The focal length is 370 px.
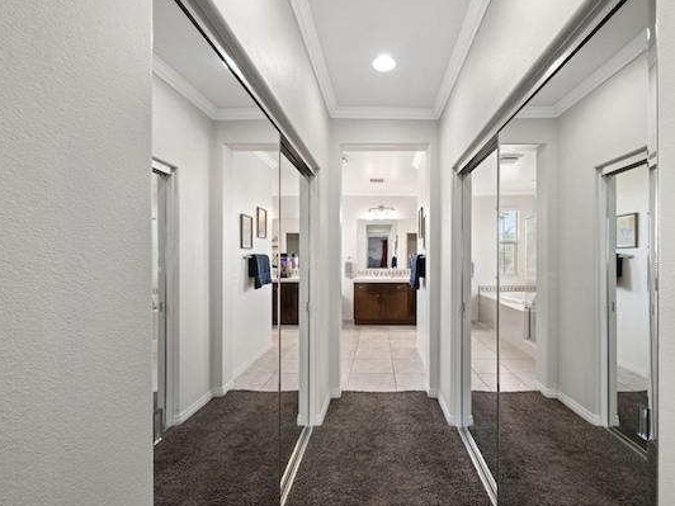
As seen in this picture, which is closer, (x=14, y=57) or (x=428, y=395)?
(x=14, y=57)

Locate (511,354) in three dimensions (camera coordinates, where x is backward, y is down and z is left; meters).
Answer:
(-1.85, 0.50, -0.86)

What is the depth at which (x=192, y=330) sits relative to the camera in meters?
1.06

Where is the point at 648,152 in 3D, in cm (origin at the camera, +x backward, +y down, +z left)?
(-88, -23, -72)

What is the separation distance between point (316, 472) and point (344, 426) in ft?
2.18

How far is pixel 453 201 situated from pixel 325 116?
1.32 m

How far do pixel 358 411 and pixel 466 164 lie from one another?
2.21 metres

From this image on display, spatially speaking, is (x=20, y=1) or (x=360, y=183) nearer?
(x=20, y=1)

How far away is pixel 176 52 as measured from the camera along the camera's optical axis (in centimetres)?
96

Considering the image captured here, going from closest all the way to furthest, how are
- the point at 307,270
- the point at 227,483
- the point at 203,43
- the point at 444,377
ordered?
the point at 203,43
the point at 227,483
the point at 307,270
the point at 444,377

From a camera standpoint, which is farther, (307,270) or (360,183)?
(360,183)

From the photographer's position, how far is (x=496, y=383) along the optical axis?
206cm

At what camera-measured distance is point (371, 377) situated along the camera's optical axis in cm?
420

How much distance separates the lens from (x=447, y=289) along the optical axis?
3.10 metres

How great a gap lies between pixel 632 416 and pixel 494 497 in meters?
1.42

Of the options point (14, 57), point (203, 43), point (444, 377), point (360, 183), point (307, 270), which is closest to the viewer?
point (14, 57)

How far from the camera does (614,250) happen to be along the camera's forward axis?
1.02 metres

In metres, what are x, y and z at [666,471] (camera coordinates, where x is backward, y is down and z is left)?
(-0.84, 0.48, -0.73)

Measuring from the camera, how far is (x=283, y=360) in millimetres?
2192

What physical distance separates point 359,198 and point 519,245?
6183 mm

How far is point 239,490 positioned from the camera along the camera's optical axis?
4.59ft

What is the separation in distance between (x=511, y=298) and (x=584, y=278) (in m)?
0.69

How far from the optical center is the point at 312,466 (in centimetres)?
236
